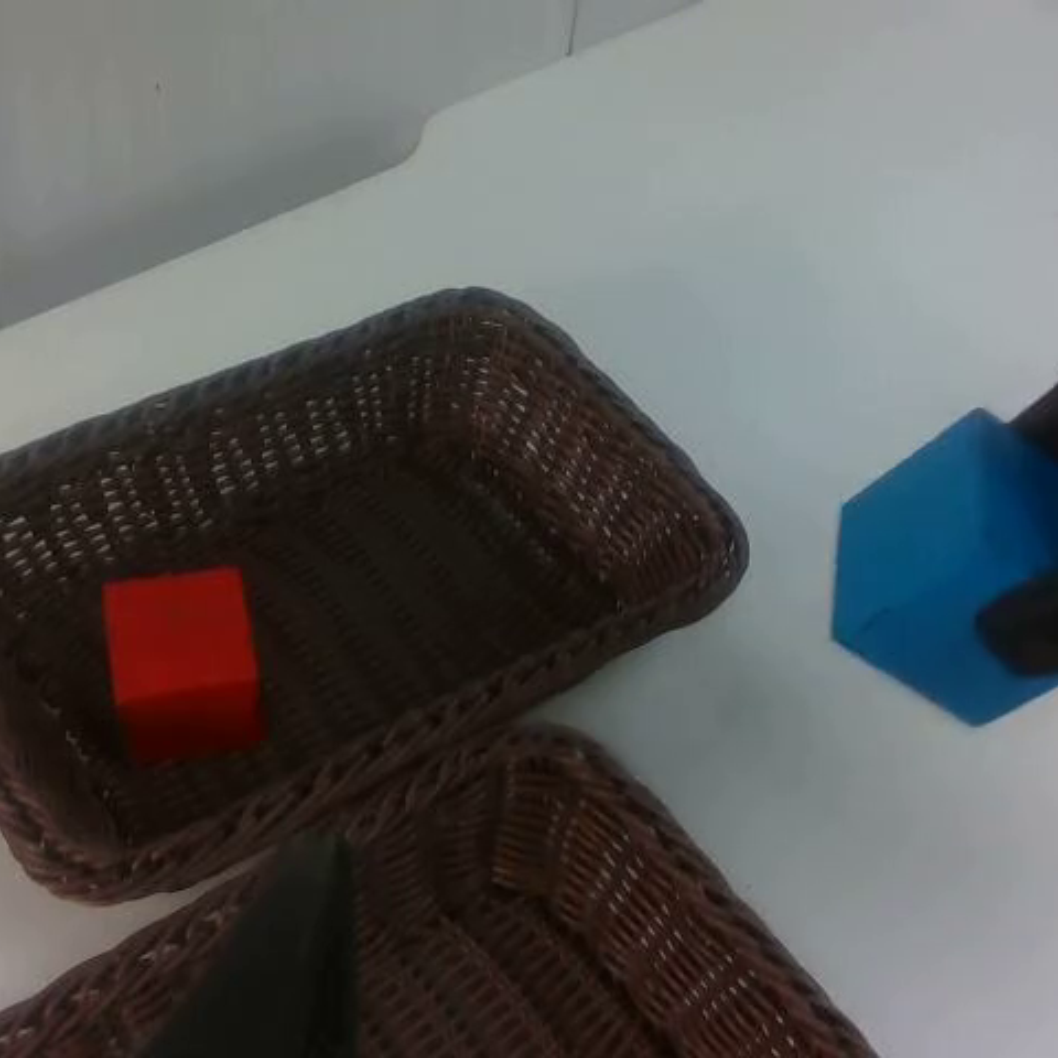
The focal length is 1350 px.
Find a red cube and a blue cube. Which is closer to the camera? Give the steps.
Red cube: at (186, 682), depth ≈ 46.4 cm
Blue cube: at (979, 512), depth ≈ 32.0 cm
Depths: 32.0 < 46.4
Closer: blue cube
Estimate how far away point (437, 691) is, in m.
0.529
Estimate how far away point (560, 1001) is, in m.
0.456
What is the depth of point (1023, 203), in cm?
76.9
